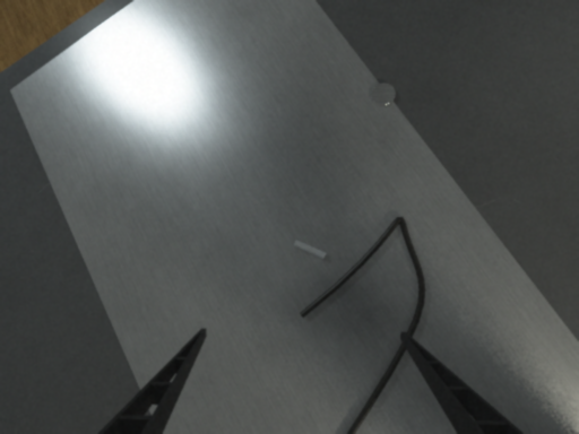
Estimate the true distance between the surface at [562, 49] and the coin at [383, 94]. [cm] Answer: 16.7 cm.
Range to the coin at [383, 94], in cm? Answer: 31.4 cm.
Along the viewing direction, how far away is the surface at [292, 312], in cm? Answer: 30.1 cm.
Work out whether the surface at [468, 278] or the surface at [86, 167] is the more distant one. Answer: The surface at [86, 167].
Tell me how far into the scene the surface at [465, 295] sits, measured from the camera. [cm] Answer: 27.8 cm.
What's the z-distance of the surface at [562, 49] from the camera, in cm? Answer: 29.5 cm.
